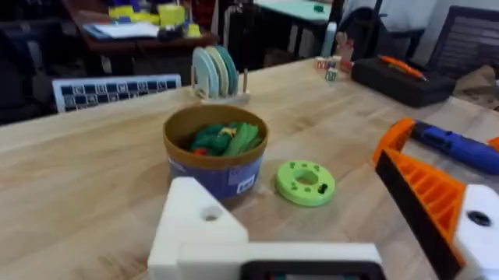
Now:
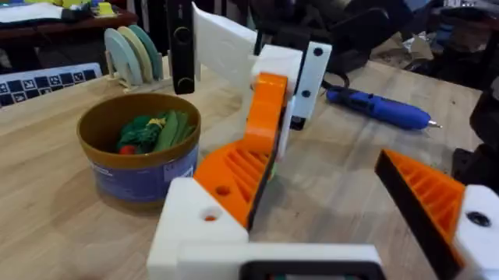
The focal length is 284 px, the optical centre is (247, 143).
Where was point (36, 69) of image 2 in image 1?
[129, 75]
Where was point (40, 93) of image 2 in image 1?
[129, 96]
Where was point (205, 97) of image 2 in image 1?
[273, 115]
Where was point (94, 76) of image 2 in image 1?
[175, 86]
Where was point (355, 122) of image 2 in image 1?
[427, 158]
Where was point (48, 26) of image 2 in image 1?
[146, 41]
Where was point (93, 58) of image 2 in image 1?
[177, 70]
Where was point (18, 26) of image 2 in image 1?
[123, 39]
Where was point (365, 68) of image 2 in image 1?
[445, 104]
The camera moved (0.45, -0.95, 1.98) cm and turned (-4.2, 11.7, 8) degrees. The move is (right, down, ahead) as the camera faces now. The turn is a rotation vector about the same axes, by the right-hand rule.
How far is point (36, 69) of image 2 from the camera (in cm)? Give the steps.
Match in image 1: (129, 75)
Lens distortion: small
With the camera's turn undone = (129, 75) rotated by (4.2, -11.7, -8) degrees = (39, 67)
Disparity in x = 39 - 36 = 3 px, too small to triangulate
Estimated depth ≈ 132.6 cm
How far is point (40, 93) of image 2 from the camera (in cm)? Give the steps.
Match in image 1: (129, 96)
Lens distortion: small
With the camera's turn undone = (129, 96) rotated by (4.2, -11.7, -8) degrees = (43, 91)
Disparity in x = 43 - 40 = 3 px, too small to triangulate
Estimated depth ≈ 132.7 cm
